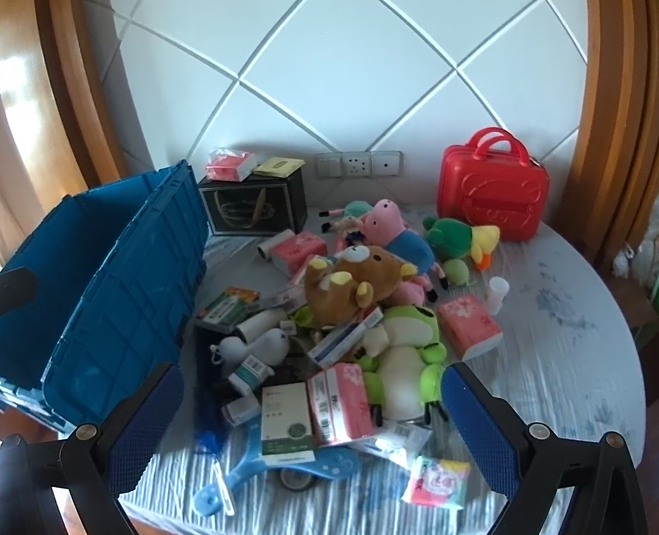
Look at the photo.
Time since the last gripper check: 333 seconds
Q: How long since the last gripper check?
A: It has been 333 seconds since the last gripper check.
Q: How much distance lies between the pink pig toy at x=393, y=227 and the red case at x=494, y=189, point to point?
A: Roughly 29.8 cm
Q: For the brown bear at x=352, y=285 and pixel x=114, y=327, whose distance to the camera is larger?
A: The brown bear at x=352, y=285
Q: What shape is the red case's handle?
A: A curved arch
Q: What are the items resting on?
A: A table with a shiny, pale cover
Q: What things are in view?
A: A blue crate, a red case, a black box, plush toys, pink packets, small boxes, wall sockets and two gripper fingers.
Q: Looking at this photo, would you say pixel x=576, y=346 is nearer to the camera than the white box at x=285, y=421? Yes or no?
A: No
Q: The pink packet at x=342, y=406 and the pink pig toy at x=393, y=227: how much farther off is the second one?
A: Roughly 24.4 cm
